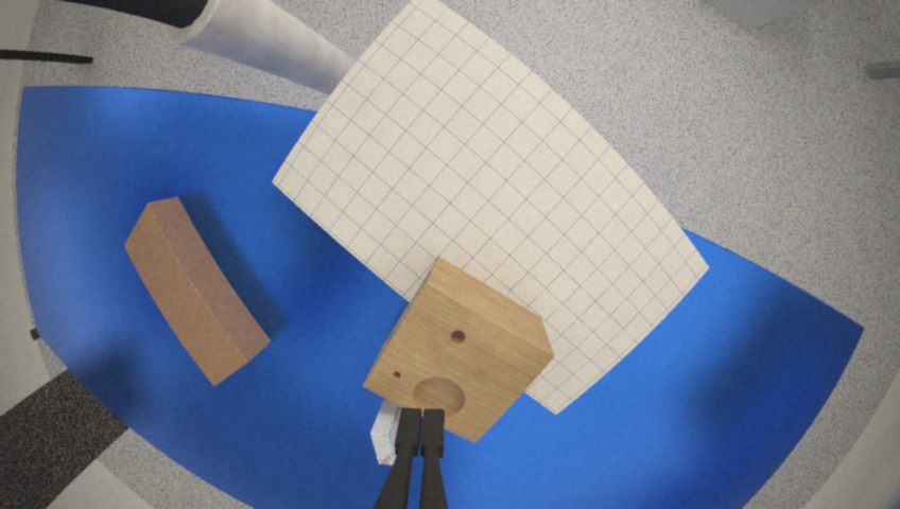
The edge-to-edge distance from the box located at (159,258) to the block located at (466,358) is 12.5 centimeters.
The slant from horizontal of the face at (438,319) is 0 deg.
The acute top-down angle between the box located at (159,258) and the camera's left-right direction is 56 deg.
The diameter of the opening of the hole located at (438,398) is 3.9 centimeters.
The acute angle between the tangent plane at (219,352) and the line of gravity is 90 deg.
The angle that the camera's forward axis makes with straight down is 16 deg.
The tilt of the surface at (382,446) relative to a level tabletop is 0 deg.
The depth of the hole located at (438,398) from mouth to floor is 0.7 centimeters.
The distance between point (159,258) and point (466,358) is 30.7 centimeters.
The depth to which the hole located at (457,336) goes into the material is 0.7 centimeters.
